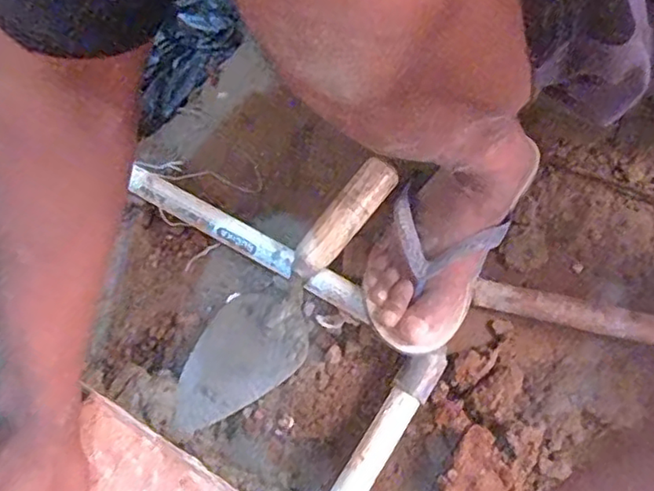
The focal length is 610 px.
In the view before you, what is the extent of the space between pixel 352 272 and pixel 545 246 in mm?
185

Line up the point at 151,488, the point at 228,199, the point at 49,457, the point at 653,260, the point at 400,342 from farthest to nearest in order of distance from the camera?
1. the point at 228,199
2. the point at 653,260
3. the point at 400,342
4. the point at 151,488
5. the point at 49,457

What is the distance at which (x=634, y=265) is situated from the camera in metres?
0.56

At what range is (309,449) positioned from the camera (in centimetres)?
53.4

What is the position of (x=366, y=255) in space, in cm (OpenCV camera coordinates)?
(3.8, 1.0, 57.8)

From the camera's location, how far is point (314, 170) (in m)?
0.64

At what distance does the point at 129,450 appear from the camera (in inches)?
17.96

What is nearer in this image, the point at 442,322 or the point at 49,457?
the point at 49,457

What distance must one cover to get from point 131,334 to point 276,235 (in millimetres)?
168

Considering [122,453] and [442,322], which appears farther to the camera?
[442,322]

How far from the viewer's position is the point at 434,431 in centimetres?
51.2

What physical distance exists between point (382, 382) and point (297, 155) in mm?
253

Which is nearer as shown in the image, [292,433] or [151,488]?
[151,488]

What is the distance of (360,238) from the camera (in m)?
0.58

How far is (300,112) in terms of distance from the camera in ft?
2.17

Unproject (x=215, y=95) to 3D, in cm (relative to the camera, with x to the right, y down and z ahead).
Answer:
(-12.3, -16.7, 69.3)

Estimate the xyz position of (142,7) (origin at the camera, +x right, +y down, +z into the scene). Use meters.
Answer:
(-0.089, -0.116, 0.308)

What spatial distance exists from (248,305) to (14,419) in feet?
0.71

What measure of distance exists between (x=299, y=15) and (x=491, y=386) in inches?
15.53

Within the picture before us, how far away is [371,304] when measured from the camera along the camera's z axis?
20.58 inches

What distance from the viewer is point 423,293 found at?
20.11 inches

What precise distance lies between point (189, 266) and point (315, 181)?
0.15 m

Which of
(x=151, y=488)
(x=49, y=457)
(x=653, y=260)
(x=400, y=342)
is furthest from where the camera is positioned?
(x=653, y=260)
